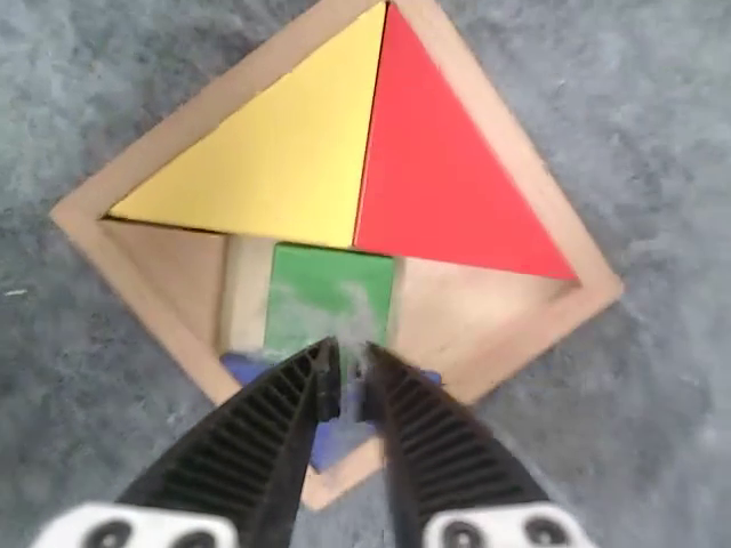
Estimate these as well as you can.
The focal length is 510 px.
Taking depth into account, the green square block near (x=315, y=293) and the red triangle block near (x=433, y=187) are 4.7 cm apart.
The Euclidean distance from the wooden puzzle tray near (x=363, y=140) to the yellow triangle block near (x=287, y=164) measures 2.3 cm.
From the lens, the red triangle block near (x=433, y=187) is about 15.2 cm away.
